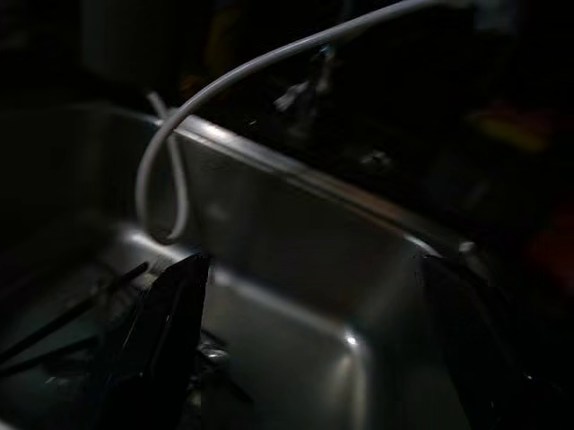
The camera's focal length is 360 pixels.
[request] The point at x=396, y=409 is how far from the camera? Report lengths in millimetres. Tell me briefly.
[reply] Roughly 375 millimeters from the viewpoint.
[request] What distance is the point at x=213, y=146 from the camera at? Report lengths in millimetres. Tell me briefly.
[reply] Looks like 455 millimeters.
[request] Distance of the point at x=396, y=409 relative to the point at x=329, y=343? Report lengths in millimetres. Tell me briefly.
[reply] 118 millimeters
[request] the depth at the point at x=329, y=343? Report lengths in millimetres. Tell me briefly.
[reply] Roughly 471 millimeters.
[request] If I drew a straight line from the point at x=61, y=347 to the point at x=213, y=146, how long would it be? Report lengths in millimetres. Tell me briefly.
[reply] Around 277 millimeters, point to point.
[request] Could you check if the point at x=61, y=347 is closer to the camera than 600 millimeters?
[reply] Yes
